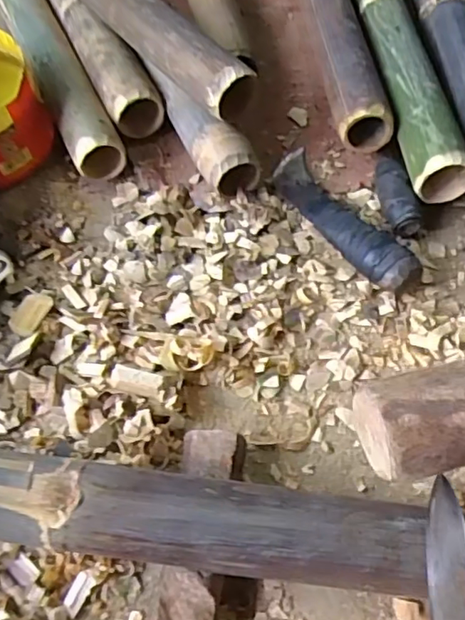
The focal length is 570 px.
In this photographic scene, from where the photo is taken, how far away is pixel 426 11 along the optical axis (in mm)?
649

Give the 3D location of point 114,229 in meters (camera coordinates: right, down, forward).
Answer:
(-0.119, -0.082, 0.580)

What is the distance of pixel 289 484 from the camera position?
45.4 centimetres

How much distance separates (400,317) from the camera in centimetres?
51.5

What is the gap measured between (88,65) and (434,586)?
59.5 centimetres

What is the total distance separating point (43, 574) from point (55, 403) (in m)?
0.128

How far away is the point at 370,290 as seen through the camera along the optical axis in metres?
0.528

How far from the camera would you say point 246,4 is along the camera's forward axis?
0.727 metres

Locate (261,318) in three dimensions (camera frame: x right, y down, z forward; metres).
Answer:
(0.027, 0.008, 0.520)

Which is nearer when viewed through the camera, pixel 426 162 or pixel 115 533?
pixel 115 533

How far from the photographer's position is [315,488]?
17.82 inches

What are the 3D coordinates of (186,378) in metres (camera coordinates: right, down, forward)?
(-0.039, 0.058, 0.489)

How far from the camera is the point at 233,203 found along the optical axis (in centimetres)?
58.0

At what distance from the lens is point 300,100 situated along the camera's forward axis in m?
0.649

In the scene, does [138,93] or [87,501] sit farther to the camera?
[138,93]

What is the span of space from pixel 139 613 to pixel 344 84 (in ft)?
1.663

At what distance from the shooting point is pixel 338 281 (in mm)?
540

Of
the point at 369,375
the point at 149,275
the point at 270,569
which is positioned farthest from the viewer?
the point at 149,275

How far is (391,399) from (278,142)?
372 mm

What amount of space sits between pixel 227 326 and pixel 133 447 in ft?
0.437

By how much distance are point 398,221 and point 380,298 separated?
0.262ft

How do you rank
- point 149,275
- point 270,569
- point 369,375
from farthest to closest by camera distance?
point 149,275
point 369,375
point 270,569

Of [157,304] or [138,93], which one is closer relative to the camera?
[157,304]
